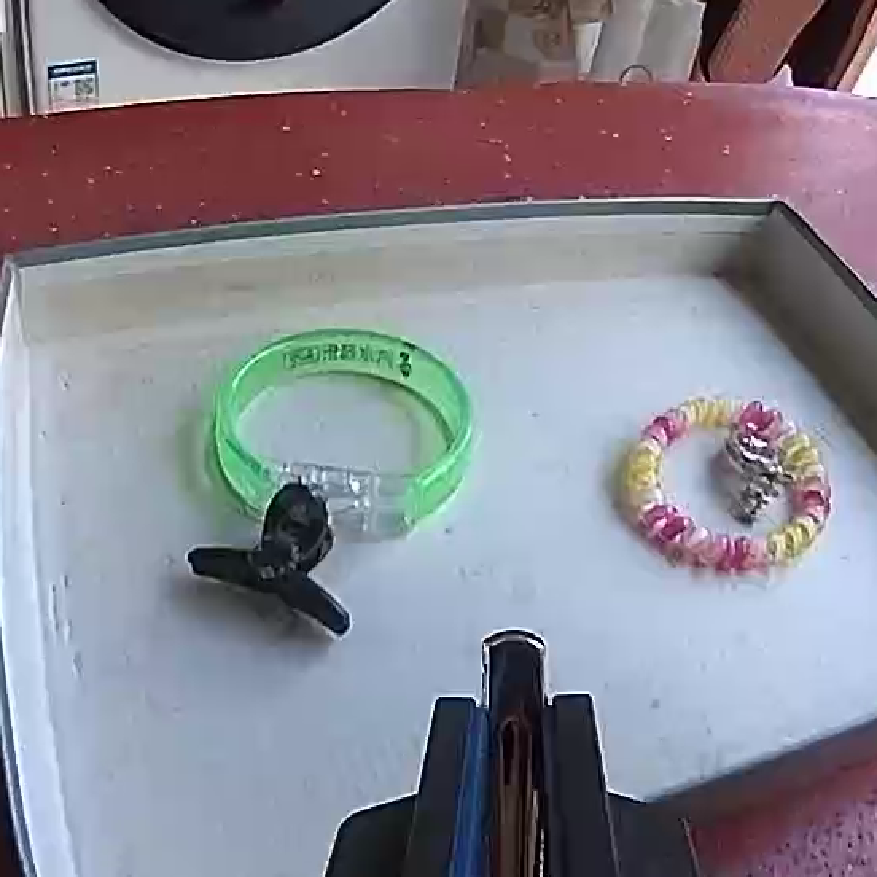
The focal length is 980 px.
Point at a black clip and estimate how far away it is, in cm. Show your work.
Position in the image: (298, 537)
Edge pixels: (267, 596), (313, 491)
Size in pixels = √((313 − 267)² + (596 − 491)²) = 115 px
True size ≈ 2.9 cm
Distance from the camera = focal length × true size ÷ size in pixels = 980 × 2.9 ÷ 115 = 24.7 cm
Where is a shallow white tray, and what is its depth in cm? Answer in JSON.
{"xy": [191, 745], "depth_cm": 21.4}
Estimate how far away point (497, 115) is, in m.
0.463
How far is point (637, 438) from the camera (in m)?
0.298
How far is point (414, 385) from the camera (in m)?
0.303
